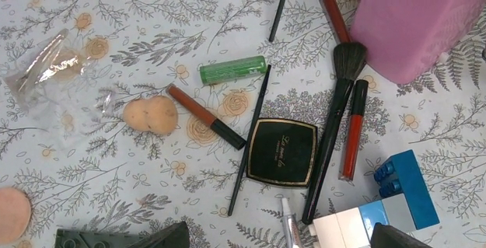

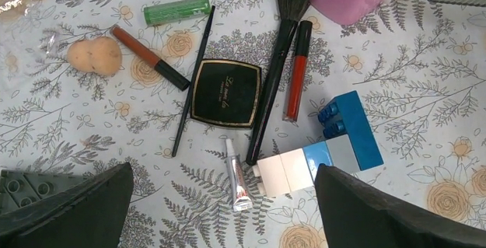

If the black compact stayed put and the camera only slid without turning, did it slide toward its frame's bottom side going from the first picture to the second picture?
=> Yes
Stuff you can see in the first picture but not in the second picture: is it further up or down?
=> Up
